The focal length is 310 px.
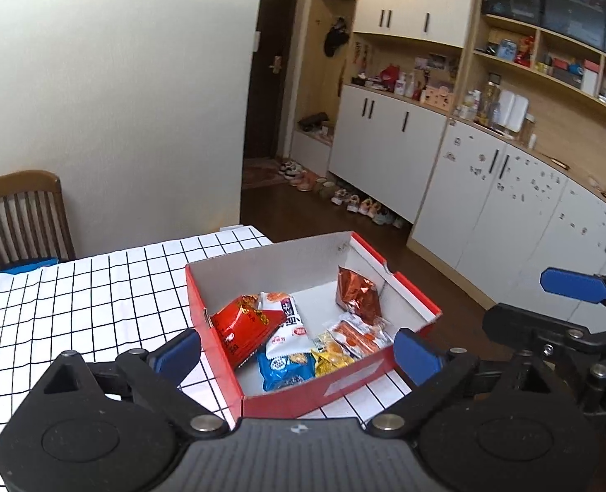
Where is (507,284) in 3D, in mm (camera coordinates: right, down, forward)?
(1150, 202, 1458)

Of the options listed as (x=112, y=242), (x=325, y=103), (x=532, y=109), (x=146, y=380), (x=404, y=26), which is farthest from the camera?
(x=325, y=103)

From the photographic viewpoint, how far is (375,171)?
2.15m

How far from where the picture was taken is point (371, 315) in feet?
1.43

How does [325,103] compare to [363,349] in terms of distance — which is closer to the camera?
[363,349]

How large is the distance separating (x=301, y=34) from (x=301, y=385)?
291.3 cm

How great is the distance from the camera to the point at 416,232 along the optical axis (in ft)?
6.43

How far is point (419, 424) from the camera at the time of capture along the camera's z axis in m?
0.06

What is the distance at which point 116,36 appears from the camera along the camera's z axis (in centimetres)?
70.6

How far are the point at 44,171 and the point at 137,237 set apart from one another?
0.49 meters

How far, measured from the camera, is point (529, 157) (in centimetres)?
122.4

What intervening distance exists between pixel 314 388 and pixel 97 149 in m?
1.07

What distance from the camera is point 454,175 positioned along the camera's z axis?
1.62m

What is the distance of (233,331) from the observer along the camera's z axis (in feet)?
1.13

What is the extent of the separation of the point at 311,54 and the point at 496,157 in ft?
6.41

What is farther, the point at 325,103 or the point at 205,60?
the point at 325,103

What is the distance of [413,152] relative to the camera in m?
1.84

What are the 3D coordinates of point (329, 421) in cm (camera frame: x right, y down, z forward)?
(0.6, 3.8, 5.9)

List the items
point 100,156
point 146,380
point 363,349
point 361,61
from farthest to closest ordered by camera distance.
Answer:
point 361,61, point 100,156, point 363,349, point 146,380

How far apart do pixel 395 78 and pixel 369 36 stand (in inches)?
15.54

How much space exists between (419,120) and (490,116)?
0.47 meters

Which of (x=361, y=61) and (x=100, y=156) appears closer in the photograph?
(x=100, y=156)

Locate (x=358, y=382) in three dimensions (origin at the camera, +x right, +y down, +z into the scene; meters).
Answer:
(0.067, 0.164, 0.344)
